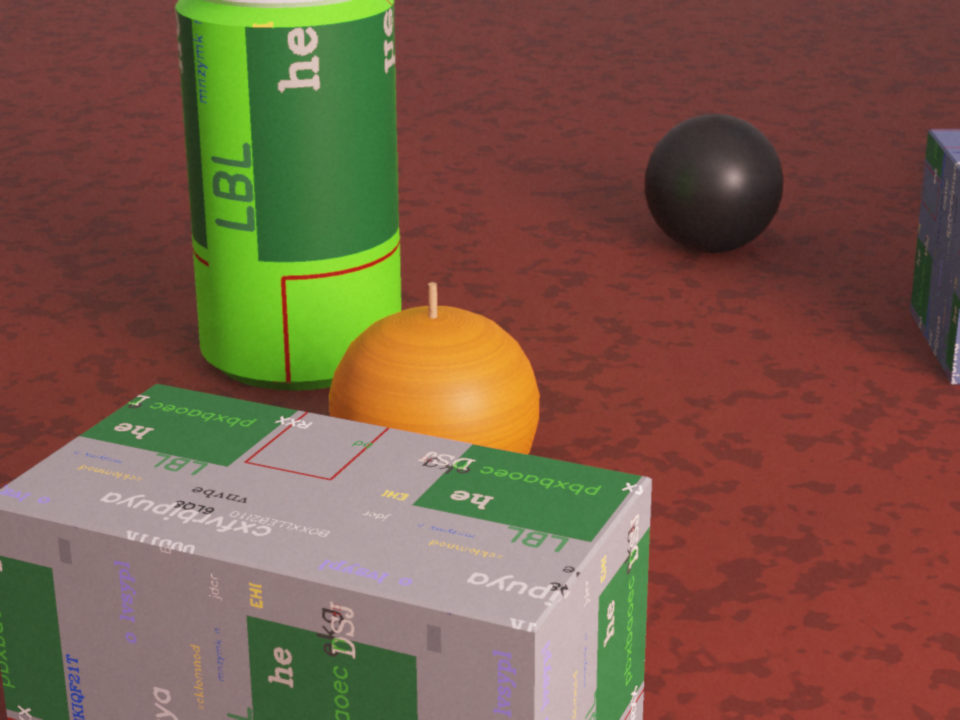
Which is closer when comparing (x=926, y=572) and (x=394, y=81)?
(x=926, y=572)

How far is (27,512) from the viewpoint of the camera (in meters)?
0.37

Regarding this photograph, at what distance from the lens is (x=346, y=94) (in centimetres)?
56.7

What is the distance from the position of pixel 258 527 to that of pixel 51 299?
352 mm

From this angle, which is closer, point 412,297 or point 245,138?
point 245,138

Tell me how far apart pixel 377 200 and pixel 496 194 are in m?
0.22

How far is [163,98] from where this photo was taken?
37.86 inches

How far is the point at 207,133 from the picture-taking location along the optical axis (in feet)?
1.88

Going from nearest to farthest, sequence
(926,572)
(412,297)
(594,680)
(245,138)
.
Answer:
(594,680) → (926,572) → (245,138) → (412,297)

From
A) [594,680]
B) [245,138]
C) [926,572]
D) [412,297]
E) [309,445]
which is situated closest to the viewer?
[594,680]

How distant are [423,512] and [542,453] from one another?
0.647 ft

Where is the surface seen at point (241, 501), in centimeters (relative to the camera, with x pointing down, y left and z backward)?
(3.0, 5.0, -37.1)

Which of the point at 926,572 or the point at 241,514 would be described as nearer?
the point at 241,514

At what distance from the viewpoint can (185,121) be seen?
0.59 meters

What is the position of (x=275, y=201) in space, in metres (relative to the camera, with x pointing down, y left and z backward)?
(-0.052, 0.067, -0.574)

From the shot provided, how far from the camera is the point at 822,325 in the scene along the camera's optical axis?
0.66m

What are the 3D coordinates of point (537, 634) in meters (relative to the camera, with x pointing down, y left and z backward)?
(0.051, -0.011, -0.327)

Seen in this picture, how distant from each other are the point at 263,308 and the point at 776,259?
0.24 m

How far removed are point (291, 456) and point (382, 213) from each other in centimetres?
21.6

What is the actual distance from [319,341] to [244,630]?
24.7 cm

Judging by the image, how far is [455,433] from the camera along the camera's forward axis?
1.628 ft

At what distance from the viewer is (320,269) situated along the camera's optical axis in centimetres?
58.5

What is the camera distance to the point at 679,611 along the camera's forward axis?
47.4 cm
